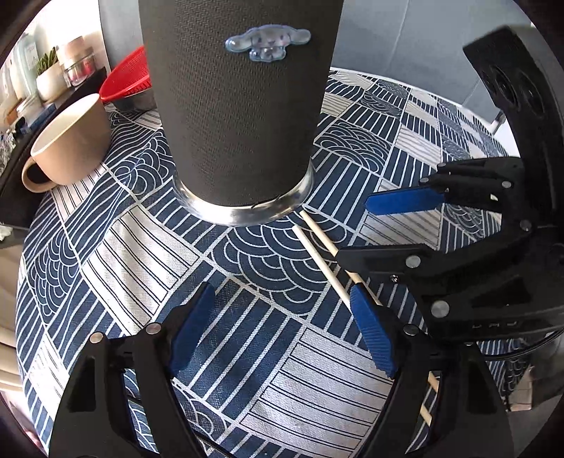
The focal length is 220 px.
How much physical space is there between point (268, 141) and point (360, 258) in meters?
0.078

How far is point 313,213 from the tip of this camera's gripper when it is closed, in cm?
5.8

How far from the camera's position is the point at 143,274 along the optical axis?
0.119 m

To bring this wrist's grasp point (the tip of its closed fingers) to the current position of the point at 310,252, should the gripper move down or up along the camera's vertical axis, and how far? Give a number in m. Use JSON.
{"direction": "up", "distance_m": 0.020}

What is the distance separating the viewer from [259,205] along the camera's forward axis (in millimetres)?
143

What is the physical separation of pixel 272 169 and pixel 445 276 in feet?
0.340

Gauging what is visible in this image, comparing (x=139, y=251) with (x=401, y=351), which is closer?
(x=401, y=351)

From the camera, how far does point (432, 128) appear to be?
27.2 cm

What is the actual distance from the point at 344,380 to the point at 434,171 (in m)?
0.236

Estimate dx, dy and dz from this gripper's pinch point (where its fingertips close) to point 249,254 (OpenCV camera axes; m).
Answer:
(-0.020, -0.019, 0.005)

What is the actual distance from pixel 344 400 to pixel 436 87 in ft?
2.187

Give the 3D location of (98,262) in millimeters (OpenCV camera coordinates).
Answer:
(-130, 24, 113)

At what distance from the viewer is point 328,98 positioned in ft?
0.865

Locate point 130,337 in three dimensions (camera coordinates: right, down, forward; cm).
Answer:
(-6.4, 4.6, 6.7)

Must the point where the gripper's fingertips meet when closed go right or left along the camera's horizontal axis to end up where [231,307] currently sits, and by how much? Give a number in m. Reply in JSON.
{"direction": "left", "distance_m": 0.029}

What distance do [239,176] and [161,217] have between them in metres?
0.072

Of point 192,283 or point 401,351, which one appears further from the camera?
point 192,283

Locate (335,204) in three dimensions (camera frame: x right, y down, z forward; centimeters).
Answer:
(4.1, -1.9, 16.2)

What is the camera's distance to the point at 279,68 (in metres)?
0.068

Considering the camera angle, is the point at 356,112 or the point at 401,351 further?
the point at 356,112

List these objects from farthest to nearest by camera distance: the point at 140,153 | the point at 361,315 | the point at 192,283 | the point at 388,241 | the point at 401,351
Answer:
the point at 140,153
the point at 388,241
the point at 192,283
the point at 361,315
the point at 401,351

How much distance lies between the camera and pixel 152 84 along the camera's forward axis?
77 millimetres

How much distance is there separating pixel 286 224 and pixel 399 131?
21.9cm

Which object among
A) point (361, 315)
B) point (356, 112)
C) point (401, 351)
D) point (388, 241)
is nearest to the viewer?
point (401, 351)

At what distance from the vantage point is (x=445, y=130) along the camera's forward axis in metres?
0.285

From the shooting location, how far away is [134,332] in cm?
9.9

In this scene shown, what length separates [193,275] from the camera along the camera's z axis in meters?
0.124
